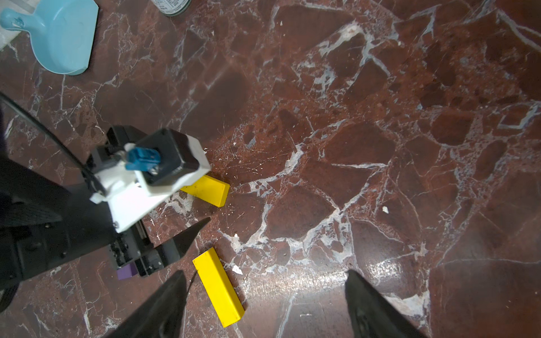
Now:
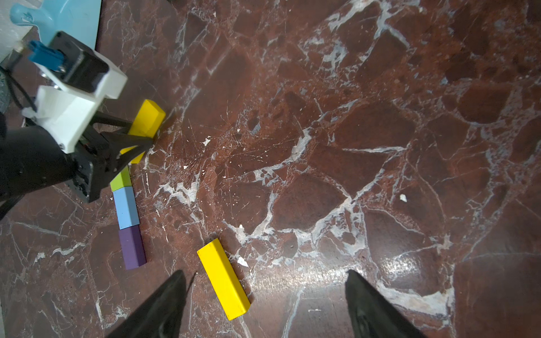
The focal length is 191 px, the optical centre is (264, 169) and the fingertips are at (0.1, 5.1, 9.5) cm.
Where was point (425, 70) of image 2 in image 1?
[403, 96]
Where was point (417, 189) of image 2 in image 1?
[397, 202]
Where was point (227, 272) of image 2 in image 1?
[222, 280]
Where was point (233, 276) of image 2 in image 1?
[227, 283]
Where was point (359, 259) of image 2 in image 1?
[347, 266]
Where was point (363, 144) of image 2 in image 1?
[350, 160]
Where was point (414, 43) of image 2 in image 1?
[394, 72]
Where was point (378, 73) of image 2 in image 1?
[363, 96]
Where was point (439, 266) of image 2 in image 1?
[416, 271]
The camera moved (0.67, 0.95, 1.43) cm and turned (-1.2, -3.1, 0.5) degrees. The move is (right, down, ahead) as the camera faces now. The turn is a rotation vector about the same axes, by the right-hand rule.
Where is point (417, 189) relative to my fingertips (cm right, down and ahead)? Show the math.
Match in image 1: (397, 202)
Lens distortion: small
Corrected for the turn = (397, 202) rotated by (1.2, 3.1, -0.5) degrees = (413, 198)
Parallax in y = 198 - 189 = 9 px, too small to triangulate
Depth ≈ 18.8 cm
Right of the camera = (x - centre x) * depth / focal length = (417 - 264) * 18.8 / 191 = 15.1 cm
Down from the camera = (y - centre y) * depth / focal length = (189 - 169) * 18.8 / 191 = 2.0 cm
From the fingertips = (right, down, depth) - fingertips = (15.1, 2.0, 18.8) - (0.1, 5.1, 9.5) = (15.0, -3.1, 9.3) cm
Between the fingers? no
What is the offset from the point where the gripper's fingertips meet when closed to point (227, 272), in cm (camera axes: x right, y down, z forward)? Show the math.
Match in image 1: (222, 280)
Lens distortion: small
Corrected for the turn = (222, 280) rotated by (1.2, 3.1, -0.5) degrees = (234, 274)
Parallax in x = 234 - 227 = 7 px, too small to triangulate
Depth ≈ 24.4 cm
Right of the camera ≈ -4.8 cm
Down from the camera ≈ 12.4 cm
From the fingertips = (right, down, depth) - fingertips = (-4.8, 12.4, 24.4) - (0.1, 5.1, 9.5) = (-4.9, 7.3, 14.9) cm
Between the fingers? no
